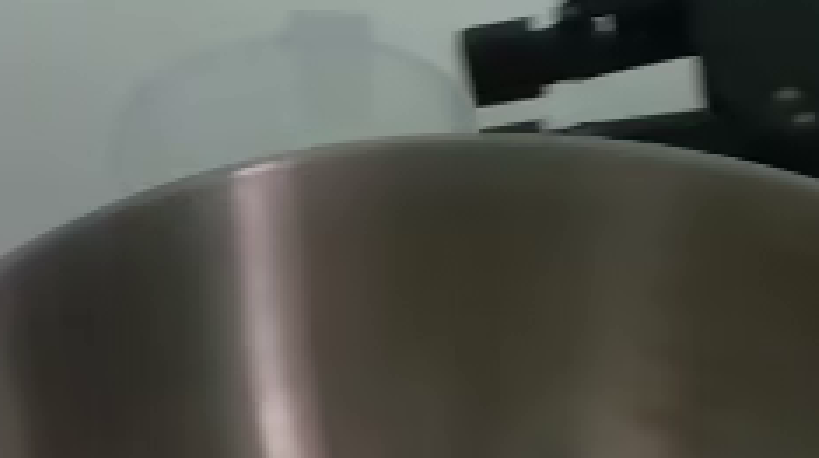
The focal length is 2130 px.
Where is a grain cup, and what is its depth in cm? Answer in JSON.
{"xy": [285, 99], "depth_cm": 56.5}
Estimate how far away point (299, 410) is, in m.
0.397
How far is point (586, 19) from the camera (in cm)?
48.2
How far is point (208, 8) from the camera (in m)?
0.608
